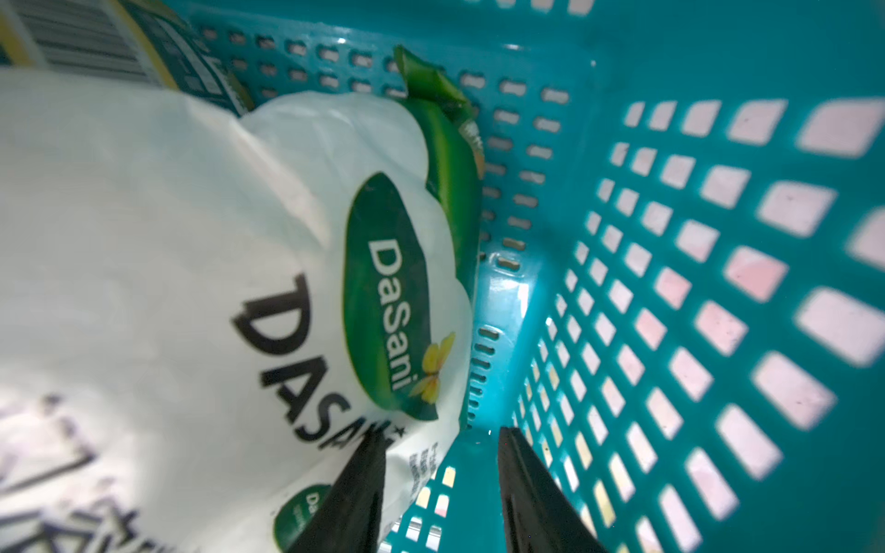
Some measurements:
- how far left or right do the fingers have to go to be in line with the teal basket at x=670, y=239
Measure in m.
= 0.052 to the right
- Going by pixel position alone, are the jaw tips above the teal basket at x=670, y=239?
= no
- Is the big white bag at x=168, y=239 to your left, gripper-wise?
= yes
